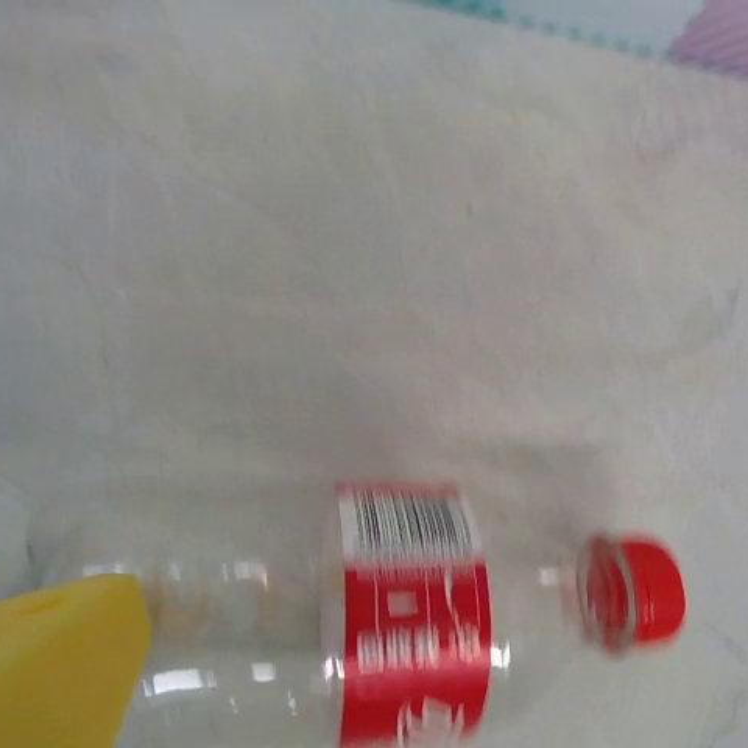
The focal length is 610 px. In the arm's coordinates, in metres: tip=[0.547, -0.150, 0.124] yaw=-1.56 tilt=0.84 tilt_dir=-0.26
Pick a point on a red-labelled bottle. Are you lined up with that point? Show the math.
Red-labelled bottle: at (410, 616)
Spot straight below the gripper: (402, 605)
Offset right in the image ≈ 0.002 m
Offset up in the image ≈ -0.002 m
Image right, in the arm's axes = (cos(yaw), sin(yaw)) = (cos(-1.56), sin(-1.56)) = (0.011, -1.000)
Image up, in the arm's axes = (-sin(yaw), cos(yaw)) = (1.000, 0.011)
Move = offset right * image right + offset up * image up = 0.002 * (0.011, -1.000) + (-0.002) * (1.000, 0.011) = (-0.002, -0.002) m
New position = tip + move = (0.547, -0.150) + (-0.002, -0.002) = (0.545, -0.152) m
Distance to move = sqrt((-0.002)^2 + (-0.002)^2) = 0.003 m
Lined up (within 0.02 m)? 0.003 < 0.02, so yes
